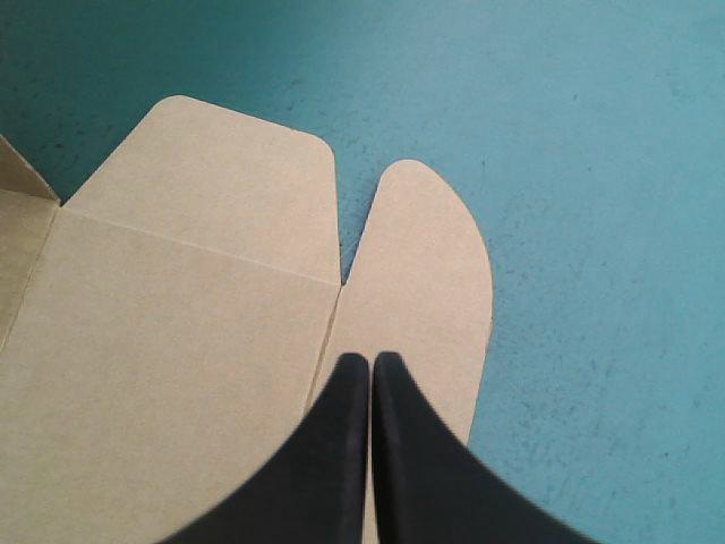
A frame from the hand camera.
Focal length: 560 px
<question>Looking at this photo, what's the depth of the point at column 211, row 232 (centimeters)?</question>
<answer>36.9 cm</answer>
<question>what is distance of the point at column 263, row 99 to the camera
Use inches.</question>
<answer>15.5 in</answer>
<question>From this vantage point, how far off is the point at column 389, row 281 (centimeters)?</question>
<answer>37.1 cm</answer>
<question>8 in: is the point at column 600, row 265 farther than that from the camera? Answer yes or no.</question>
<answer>yes</answer>
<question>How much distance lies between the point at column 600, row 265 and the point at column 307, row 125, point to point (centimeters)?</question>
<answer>22.4 cm</answer>
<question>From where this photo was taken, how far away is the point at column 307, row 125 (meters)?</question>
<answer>0.392 m</answer>
